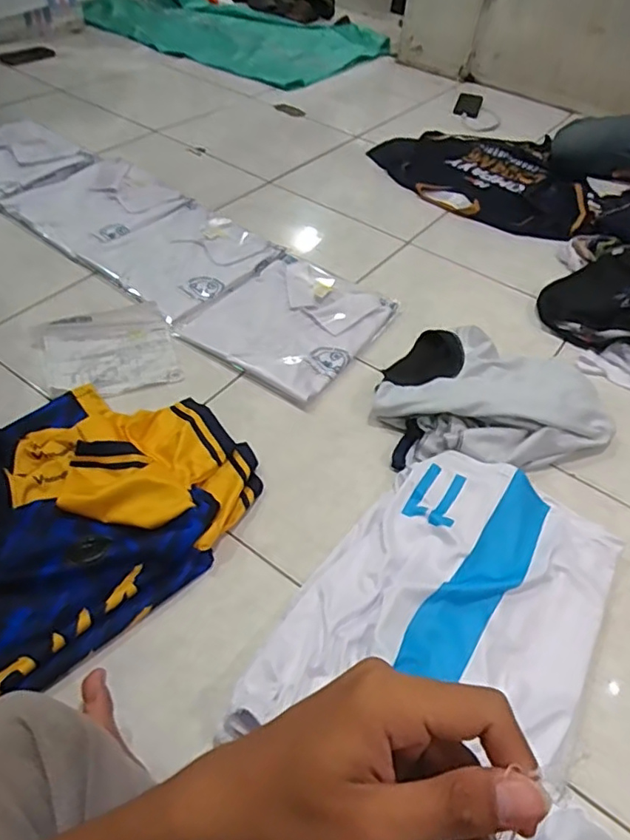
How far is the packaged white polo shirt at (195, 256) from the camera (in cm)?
108.8
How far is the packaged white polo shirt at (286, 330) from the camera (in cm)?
105.2
